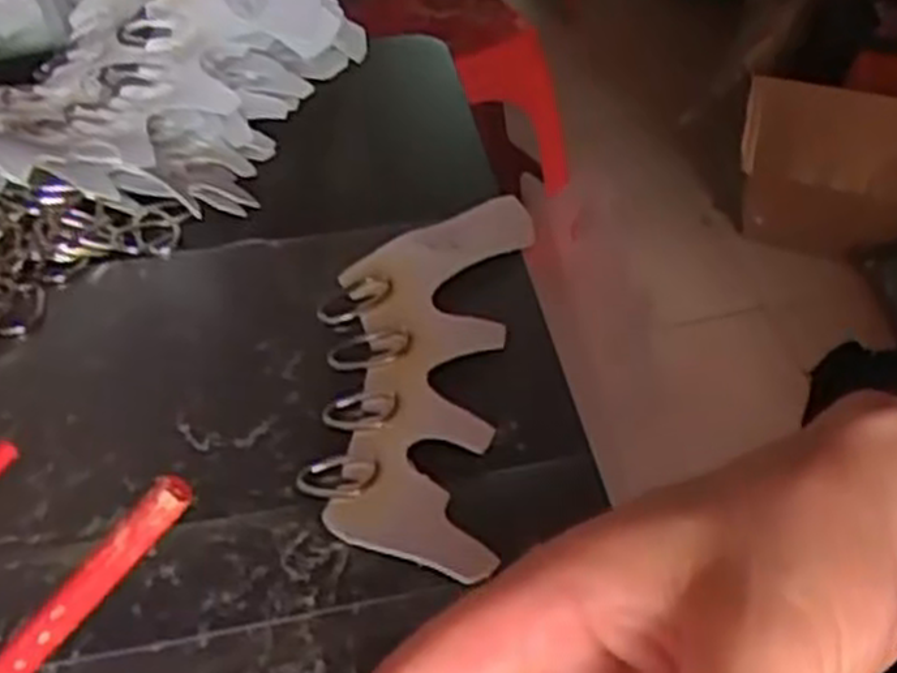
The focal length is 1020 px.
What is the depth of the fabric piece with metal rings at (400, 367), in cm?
40.6
